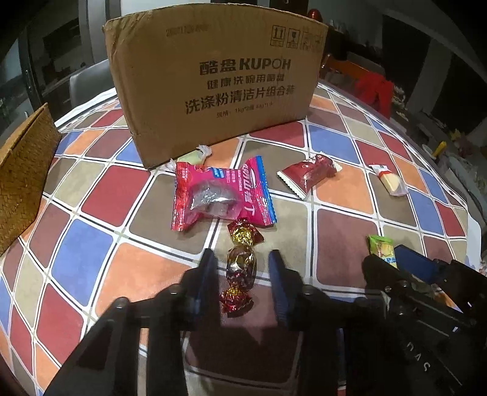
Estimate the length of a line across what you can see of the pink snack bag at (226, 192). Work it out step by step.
Real size ≈ 6.8 cm
Edges: (174, 195), (268, 190)
Size in the image = sqrt((268 - 174)^2 + (195 - 190)^2) = 94 px
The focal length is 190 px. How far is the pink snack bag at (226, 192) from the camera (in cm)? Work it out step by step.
Distance from the camera = focal length * real size / size in the image = 190 * 6.8 / 94 = 13.7 cm
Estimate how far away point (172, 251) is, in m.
0.128
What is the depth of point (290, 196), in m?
0.161
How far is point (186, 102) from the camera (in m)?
0.138
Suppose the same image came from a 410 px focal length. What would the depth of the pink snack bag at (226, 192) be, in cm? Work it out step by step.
Distance from the camera = focal length * real size / size in the image = 410 * 6.8 / 94 = 29.7 cm
